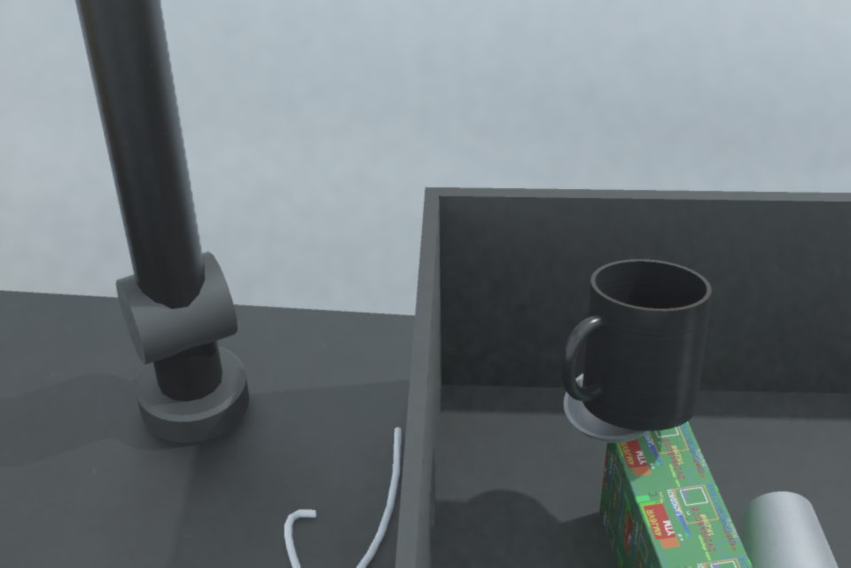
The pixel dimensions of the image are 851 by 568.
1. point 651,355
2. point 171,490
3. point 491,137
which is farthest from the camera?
point 491,137

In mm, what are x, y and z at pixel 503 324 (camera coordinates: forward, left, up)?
(1120, -68, -36)

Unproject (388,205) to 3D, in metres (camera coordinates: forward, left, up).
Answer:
(1.511, 0.044, 0.093)

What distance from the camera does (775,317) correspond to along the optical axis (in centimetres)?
110.0

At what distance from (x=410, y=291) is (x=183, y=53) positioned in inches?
16.14

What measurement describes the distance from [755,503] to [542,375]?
244mm

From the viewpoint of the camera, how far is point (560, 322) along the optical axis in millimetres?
1115

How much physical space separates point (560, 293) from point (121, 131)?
1.293 ft

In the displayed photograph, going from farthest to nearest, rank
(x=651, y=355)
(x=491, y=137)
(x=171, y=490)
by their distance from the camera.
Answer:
(x=491, y=137) > (x=171, y=490) > (x=651, y=355)

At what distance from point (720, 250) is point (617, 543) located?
0.26 m

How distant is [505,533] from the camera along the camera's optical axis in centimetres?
104.2

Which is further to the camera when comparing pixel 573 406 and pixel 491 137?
pixel 491 137

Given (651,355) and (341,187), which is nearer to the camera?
(651,355)

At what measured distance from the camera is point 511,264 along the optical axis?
107.5cm

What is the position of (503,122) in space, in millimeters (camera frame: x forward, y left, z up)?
(1418, -87, 179)

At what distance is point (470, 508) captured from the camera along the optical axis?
106.3 centimetres

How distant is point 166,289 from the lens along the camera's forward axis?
103.2 centimetres

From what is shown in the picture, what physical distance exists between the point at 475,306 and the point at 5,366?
456 millimetres

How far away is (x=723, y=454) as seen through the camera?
110.2 cm

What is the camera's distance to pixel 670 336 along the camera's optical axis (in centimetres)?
89.1

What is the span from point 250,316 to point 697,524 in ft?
1.70

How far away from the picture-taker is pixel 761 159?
55.58 inches

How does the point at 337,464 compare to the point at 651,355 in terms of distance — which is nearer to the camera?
the point at 651,355
